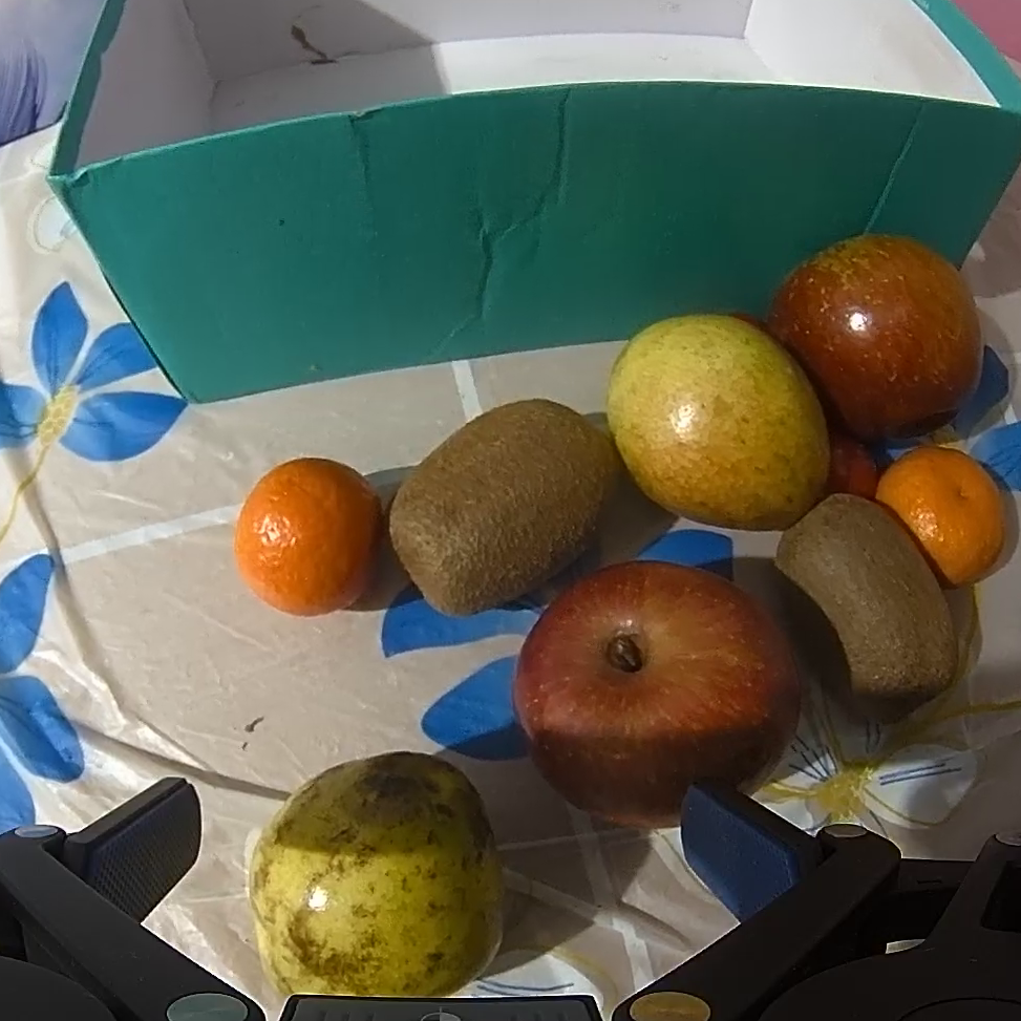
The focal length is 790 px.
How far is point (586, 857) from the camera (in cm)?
20.4
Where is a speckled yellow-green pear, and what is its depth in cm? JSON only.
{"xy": [374, 875], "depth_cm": 15.2}
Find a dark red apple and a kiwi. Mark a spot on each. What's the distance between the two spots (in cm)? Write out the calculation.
Dark red apple: at (654, 681), depth ≈ 16.5 cm
Kiwi: at (502, 506), depth ≈ 19.7 cm
Difference in the image plane ≈ 5.1 cm
Depth difference = 19.7 − 16.5 = 3.2 cm
Distance = √(difference in the image plane² + depth difference²) = √(5.1² + 3.2²) = 6.0 cm
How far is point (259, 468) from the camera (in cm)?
24.9
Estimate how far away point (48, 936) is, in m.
0.07
